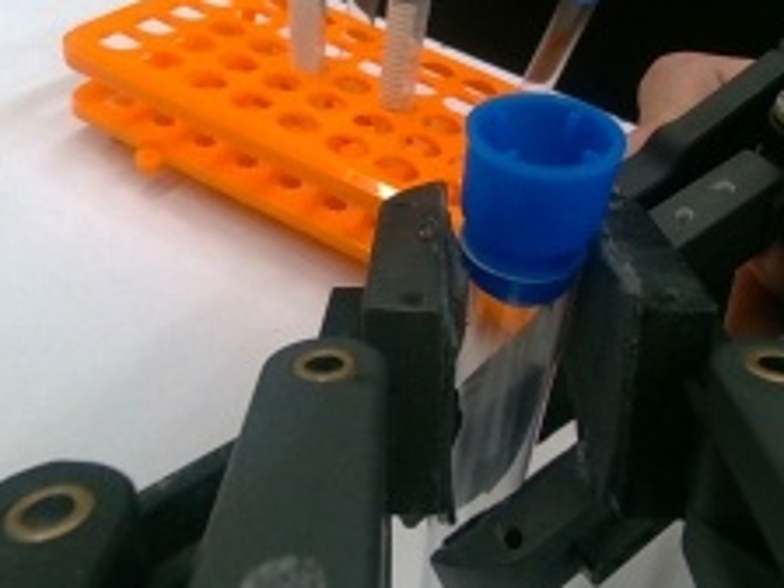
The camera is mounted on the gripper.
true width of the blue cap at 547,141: 1.6 cm.
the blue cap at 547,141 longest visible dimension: 2.5 cm.
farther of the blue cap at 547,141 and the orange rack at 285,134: The orange rack.
